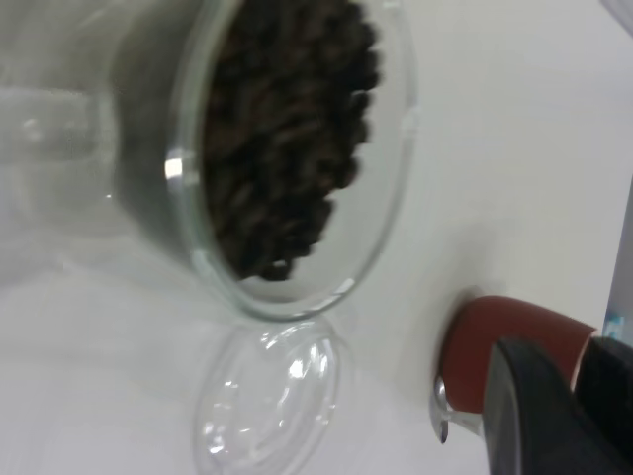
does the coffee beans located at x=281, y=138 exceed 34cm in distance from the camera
no
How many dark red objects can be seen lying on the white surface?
There is one dark red object.
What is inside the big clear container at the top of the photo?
Dark brown beans are inside the clear container.
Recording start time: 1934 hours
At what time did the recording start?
1934 hours
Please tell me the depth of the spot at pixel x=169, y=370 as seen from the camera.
22.9cm
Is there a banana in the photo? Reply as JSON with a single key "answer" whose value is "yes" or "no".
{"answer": "no"}
